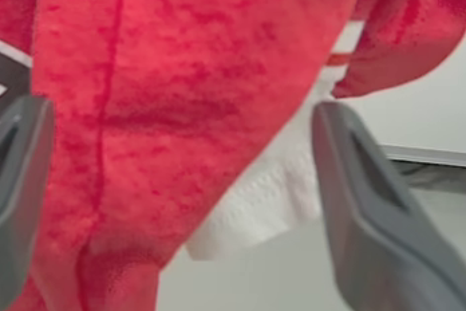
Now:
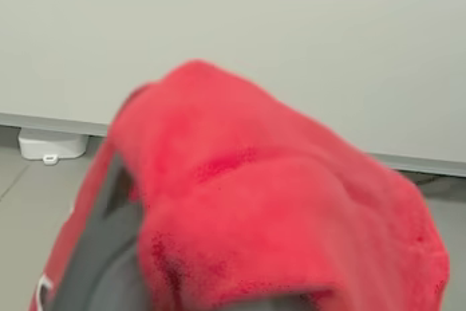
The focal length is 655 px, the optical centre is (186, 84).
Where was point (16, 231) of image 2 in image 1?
hidden
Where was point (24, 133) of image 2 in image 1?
hidden
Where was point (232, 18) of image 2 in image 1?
hidden
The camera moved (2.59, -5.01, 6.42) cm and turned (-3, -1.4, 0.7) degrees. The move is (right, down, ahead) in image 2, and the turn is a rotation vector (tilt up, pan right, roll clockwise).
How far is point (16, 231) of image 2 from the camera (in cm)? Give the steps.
In image 1: hidden, so can't triangulate
Depth ≈ 80.5 cm
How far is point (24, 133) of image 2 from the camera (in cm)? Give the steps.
In image 1: hidden, so can't triangulate
Depth ≈ 91.5 cm
